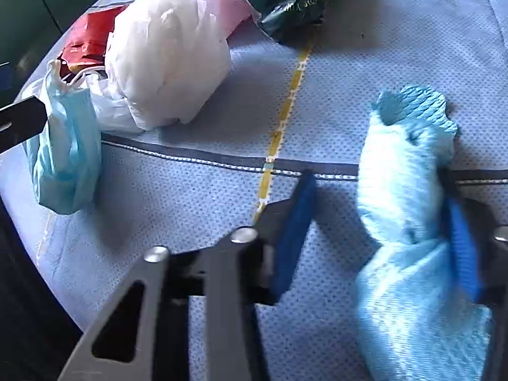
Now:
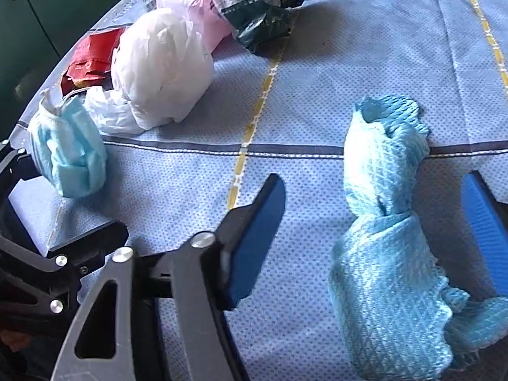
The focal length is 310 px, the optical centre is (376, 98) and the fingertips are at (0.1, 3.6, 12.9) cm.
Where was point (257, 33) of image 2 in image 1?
[285, 19]
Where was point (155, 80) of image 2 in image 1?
[156, 73]
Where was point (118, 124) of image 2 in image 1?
[114, 121]
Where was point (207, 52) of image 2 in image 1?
[223, 39]
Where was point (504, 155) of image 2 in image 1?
out of view
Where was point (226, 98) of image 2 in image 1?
[245, 97]
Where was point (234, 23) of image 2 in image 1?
[256, 5]
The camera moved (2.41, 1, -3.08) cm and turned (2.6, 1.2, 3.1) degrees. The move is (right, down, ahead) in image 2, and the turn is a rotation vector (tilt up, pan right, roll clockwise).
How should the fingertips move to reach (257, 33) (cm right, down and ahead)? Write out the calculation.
Same point in image 1: (285, 19)
Lens distortion: too large to triangulate
Depth: about 19.6 cm
Right of the camera: about -8.1 cm
Down from the camera: about -4.4 cm
From the fingertips = (right, down, depth) - fingertips = (-8.1, -4.4, 19.6) - (0.1, 3.6, 12.9) = (-8.2, -8.0, 6.7) cm
Between the fingers? no
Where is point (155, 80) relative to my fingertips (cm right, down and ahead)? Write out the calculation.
Same point in image 1: (156, 73)
Lens distortion: too large to triangulate
Depth: about 14.6 cm
Right of the camera: about -12.9 cm
Down from the camera: about -1.0 cm
From the fingertips = (right, down, depth) - fingertips = (-12.9, -1.0, 14.6) - (0.1, 3.6, 12.9) = (-13.0, -4.6, 1.7) cm
Between the fingers? no
